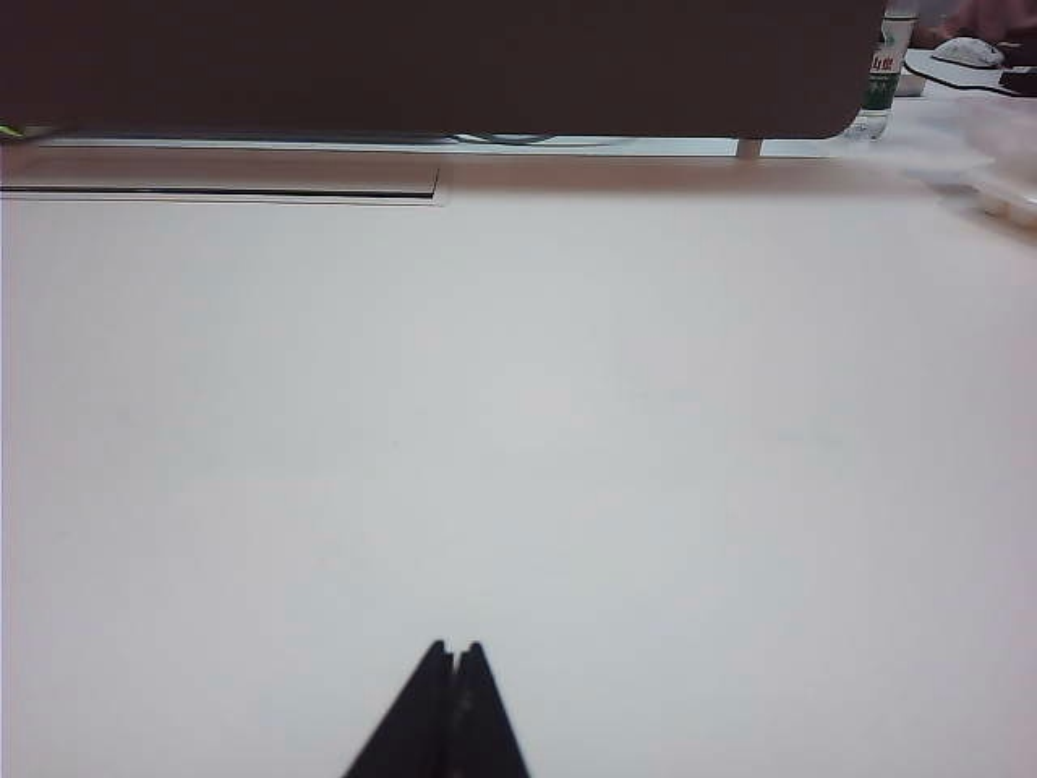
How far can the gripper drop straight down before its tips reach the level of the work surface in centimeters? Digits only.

13.4

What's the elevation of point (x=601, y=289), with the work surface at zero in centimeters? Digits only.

0.0

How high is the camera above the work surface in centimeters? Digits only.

21.8

